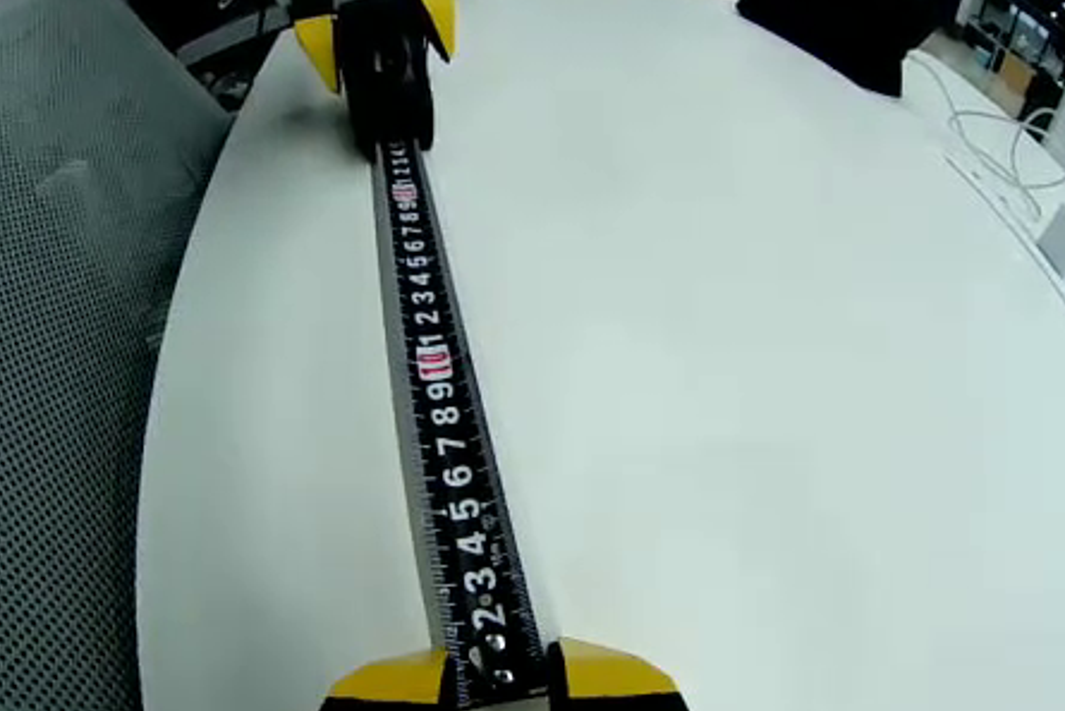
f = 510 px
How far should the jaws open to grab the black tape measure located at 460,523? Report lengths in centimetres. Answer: About 2.6 centimetres across.
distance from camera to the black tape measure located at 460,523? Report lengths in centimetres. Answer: The camera is 13.5 centimetres from the black tape measure located at 460,523.
